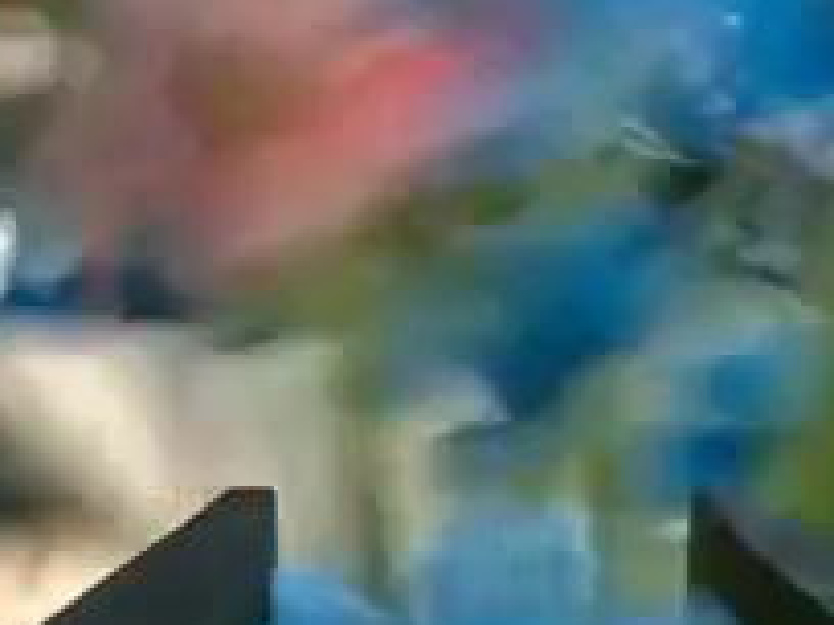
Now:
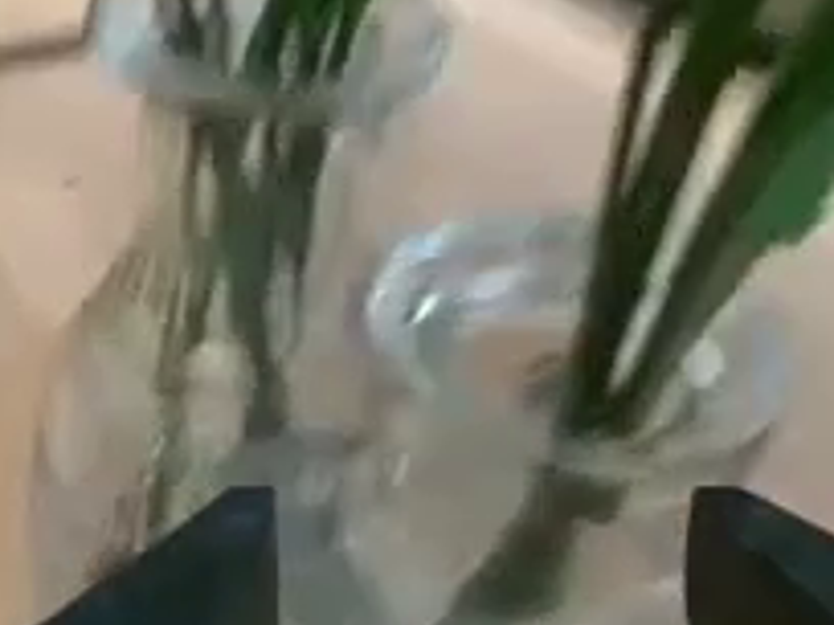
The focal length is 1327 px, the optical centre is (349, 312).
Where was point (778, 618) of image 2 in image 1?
on the gripper
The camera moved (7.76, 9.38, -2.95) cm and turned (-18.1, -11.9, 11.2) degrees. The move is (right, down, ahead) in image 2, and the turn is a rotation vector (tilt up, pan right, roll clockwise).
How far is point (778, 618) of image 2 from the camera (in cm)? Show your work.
Match in image 1: it moves with the camera, so can't triangulate
Depth by eye ≈ 8.6 cm
